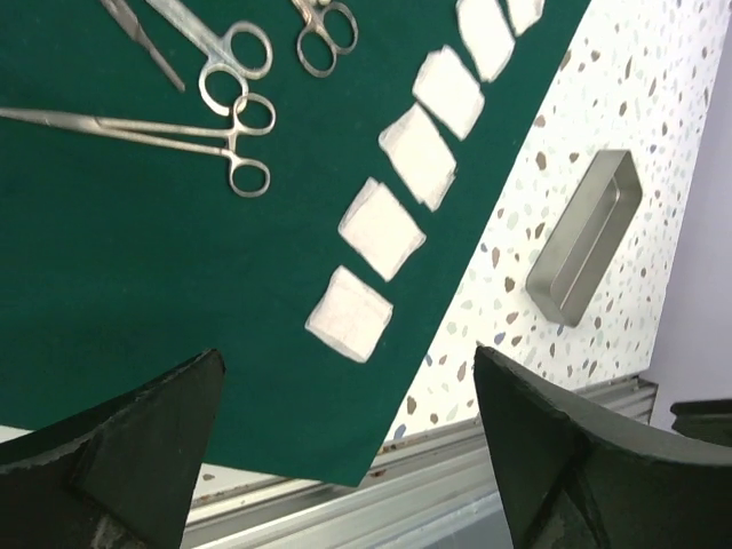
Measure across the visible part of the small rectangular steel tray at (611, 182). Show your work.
Real size ≈ 20.8 cm
Edge pixels: (544, 316), (630, 152)
Size in the image = √((630 - 544)² + (316 - 152)²) = 185 px
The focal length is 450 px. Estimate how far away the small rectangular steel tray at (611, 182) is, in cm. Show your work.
Depth = focal length × real size / size in the image = 450 × 20.8 / 185 = 50.6 cm
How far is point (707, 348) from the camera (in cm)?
71.3
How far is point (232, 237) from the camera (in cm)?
26.6
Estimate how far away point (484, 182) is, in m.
0.40
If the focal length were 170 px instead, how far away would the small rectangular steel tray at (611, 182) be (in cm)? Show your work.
Depth = focal length × real size / size in the image = 170 × 20.8 / 185 = 19.1 cm
